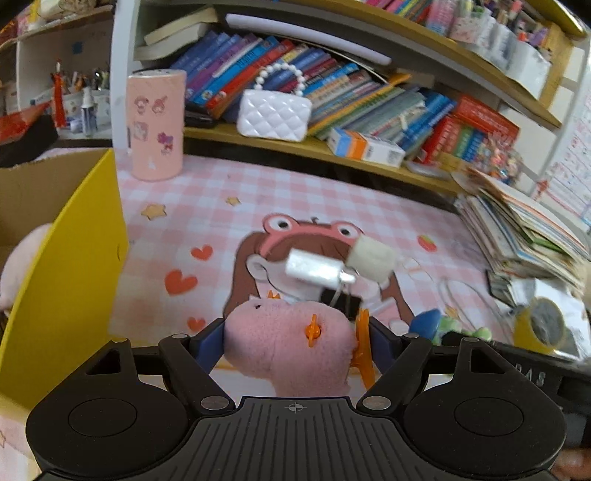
Order the spot at [407, 248] and the bench at [332, 192] by distance to the camera: which is closest?
A) the spot at [407, 248] B) the bench at [332, 192]
A) the spot at [407, 248]
Give me the range from the camera to the spot at [315, 333].
A) 18.4 cm B) 11.5 cm C) 7.1 cm
B) 11.5 cm
Is the spot at [495, 143] more than 20 cm from where the picture was taken?
A) No B) Yes
B) Yes
Farther one, the spot at [291, 473] or the spot at [222, 57]?
A) the spot at [291, 473] B) the spot at [222, 57]
B) the spot at [222, 57]
What's the distance to the spot at [121, 291] from the camera position?
A) 22.3 cm B) 46.9 cm C) 10.6 cm
A) 22.3 cm
